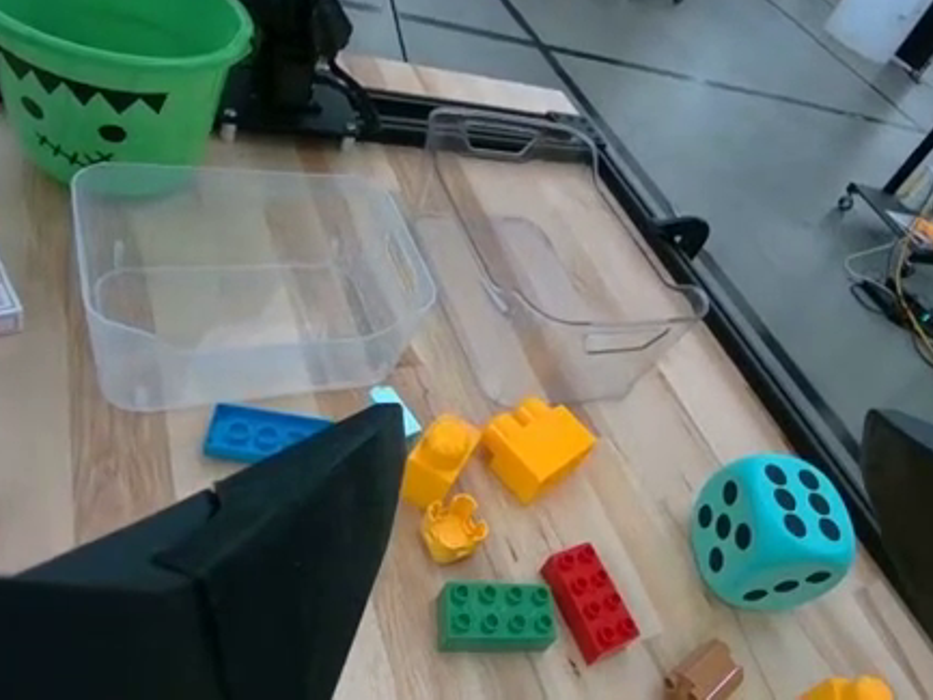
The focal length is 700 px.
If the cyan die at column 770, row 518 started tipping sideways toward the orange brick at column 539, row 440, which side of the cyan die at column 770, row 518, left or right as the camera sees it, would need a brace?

Left

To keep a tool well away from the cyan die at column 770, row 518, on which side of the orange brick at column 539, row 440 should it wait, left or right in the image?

Left

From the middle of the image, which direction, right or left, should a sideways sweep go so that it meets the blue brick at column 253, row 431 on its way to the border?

Left

